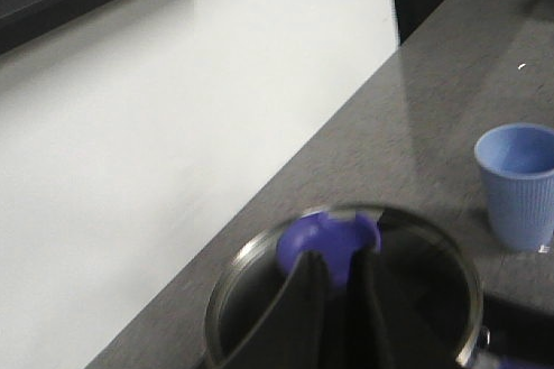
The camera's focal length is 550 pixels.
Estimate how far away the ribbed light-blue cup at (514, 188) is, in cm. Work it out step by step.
True size: about 11.8 cm
Edge pixels: (502, 242), (530, 123)
Size in pixels = sqrt((530 - 502)^2 + (242 - 123)^2) = 122 px
Depth = focal length * true size / size in pixels = 550 * 11.8 / 122 = 53.2 cm
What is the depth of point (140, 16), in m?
0.493
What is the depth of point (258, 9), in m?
0.622
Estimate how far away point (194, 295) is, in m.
0.550
